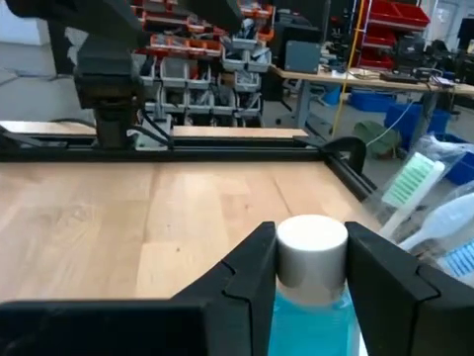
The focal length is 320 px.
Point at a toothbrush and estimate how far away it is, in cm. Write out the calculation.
Position in the image: (450, 217)
Endpoints: (435, 208), (449, 235)
Size in pixels = √((449 - 435)² + (235 - 208)²) = 30 px
Physical size ≈ 1.4 cm
Distance = focal length × physical size / size in pixels = 320 × 1.4 / 30 = 14.9 cm
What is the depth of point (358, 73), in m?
2.343
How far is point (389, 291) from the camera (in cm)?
6.9
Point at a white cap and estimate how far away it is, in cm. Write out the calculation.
Position in the image: (312, 235)
Endpoints: (312, 215), (312, 305)
Size in pixels = 305 - 215 = 90 px
Physical size ≈ 2.8 cm
Distance = focal length × physical size / size in pixels = 320 × 2.8 / 90 = 10.0 cm
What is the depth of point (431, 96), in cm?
266.5
